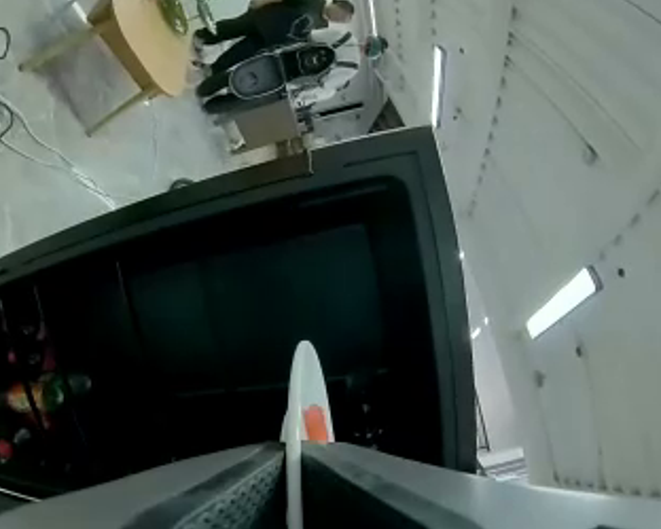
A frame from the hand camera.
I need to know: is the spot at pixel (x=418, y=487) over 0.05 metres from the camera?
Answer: yes
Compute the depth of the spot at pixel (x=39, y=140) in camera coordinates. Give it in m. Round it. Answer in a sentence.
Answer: The distance from the camera to the spot at pixel (x=39, y=140) is 0.82 metres.
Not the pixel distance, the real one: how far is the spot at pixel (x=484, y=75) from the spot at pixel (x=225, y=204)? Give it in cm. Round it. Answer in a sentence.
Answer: A string stretched from the spot at pixel (x=484, y=75) to the spot at pixel (x=225, y=204) would measure 381 centimetres.
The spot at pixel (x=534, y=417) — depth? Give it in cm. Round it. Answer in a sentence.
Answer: The spot at pixel (x=534, y=417) has a depth from the camera of 332 centimetres.
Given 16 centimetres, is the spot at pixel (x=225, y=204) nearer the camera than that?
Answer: no
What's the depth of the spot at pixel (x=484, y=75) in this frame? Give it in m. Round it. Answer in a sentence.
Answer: The depth of the spot at pixel (x=484, y=75) is 3.04 metres.
